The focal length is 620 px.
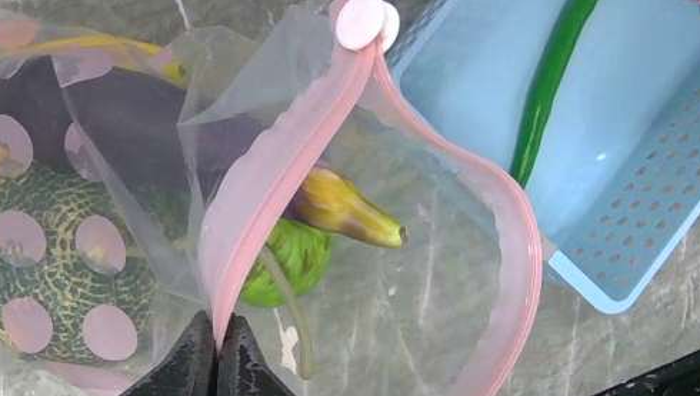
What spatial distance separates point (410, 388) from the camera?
444 mm

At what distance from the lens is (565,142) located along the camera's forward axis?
0.480 meters

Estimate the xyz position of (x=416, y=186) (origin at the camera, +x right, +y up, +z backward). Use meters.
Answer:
(0.044, 0.007, -0.444)

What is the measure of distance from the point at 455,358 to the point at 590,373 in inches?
4.65

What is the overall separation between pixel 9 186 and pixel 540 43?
1.219 feet

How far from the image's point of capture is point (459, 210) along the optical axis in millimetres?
455

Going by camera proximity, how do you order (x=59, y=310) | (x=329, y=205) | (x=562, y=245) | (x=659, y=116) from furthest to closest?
(x=659, y=116)
(x=562, y=245)
(x=59, y=310)
(x=329, y=205)

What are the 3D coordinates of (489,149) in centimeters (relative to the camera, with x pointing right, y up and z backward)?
(9.5, 3.3, -45.9)

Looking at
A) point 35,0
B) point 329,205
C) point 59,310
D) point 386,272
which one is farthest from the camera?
point 386,272

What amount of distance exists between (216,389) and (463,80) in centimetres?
38.4

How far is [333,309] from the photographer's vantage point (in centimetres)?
42.3

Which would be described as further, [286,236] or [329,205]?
[286,236]

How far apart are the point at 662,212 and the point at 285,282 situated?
28.0 centimetres

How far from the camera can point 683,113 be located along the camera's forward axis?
0.490m

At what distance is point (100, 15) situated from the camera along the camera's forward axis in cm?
36.7

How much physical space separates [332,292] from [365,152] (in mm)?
98

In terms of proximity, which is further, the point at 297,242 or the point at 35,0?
the point at 35,0

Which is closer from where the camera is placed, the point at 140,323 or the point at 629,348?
the point at 140,323

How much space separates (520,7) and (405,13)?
8.6 cm

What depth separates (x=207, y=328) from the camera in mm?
124

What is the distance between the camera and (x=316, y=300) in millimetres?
418

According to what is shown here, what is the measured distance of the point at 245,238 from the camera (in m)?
0.128

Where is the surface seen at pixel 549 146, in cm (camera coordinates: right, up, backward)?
(14.0, 3.6, -47.6)
